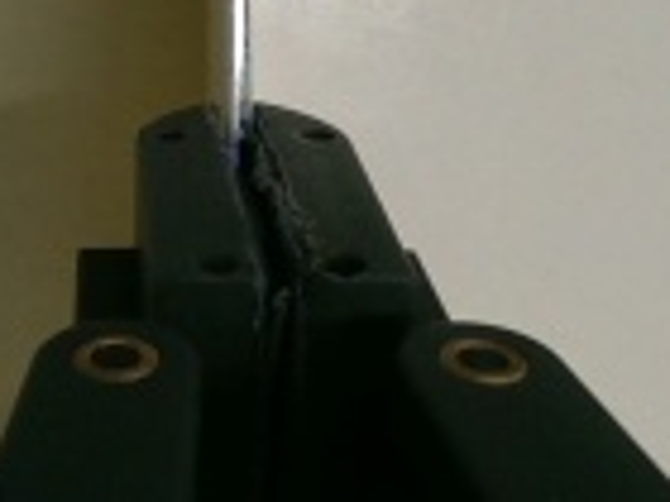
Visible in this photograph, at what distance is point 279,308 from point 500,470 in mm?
26

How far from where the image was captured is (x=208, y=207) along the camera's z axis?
9.3cm

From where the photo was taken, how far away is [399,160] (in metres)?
0.189

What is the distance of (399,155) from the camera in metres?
0.190

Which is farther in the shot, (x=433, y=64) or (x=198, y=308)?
(x=433, y=64)

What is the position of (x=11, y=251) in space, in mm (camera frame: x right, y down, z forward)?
(-47, 0, 148)

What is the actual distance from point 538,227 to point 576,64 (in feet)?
0.130

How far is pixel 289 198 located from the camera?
0.319 ft

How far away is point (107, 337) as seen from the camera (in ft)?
0.249

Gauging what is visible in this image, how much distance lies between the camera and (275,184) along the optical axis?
0.102 metres

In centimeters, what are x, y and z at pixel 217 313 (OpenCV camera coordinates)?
(-0.9, 0.5, 8.2)

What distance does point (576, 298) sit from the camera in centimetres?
20.6

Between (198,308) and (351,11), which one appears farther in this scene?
(351,11)

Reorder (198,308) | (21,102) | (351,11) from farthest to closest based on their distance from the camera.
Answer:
(351,11) → (21,102) → (198,308)

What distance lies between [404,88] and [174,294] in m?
0.120

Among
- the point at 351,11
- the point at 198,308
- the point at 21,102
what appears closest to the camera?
the point at 198,308

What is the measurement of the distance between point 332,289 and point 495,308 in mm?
115

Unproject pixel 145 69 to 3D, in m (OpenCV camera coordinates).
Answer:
(-0.033, -0.031, 0.175)

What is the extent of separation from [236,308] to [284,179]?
2.2 cm

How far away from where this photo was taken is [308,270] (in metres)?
0.085

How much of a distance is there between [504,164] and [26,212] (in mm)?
94

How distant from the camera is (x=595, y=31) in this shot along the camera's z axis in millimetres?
228
